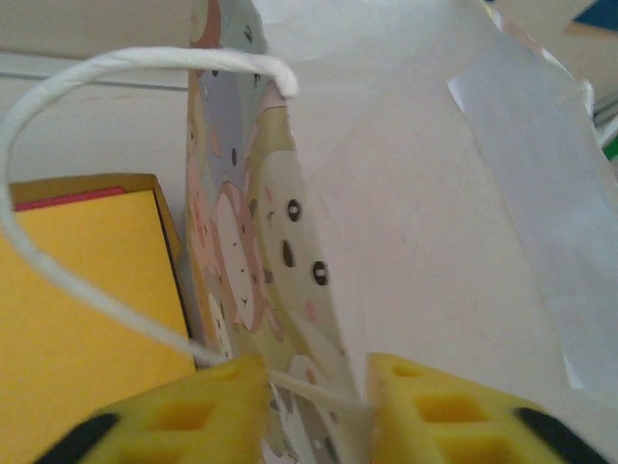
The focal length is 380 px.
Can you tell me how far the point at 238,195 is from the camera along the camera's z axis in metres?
0.119

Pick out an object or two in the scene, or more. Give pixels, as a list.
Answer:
- paper bag (435, 193)

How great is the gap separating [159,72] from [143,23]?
1.84 inches

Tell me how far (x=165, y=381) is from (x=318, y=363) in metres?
0.242

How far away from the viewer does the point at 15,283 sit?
0.269 meters

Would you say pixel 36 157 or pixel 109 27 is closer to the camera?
pixel 36 157

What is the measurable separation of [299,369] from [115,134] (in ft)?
1.080

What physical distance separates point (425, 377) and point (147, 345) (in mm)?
262

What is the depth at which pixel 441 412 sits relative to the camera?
70 millimetres

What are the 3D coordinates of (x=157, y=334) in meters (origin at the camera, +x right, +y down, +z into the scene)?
(-0.116, 0.079, 0.289)

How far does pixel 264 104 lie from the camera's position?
91mm

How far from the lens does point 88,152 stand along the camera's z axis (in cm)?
33.1

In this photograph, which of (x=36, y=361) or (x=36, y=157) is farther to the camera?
(x=36, y=157)

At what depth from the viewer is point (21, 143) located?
315 mm

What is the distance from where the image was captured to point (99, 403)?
0.267 m

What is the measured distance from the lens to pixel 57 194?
28.3cm

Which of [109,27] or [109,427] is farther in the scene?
[109,27]

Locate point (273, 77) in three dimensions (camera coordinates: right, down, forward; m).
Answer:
(-0.008, -0.035, 0.088)
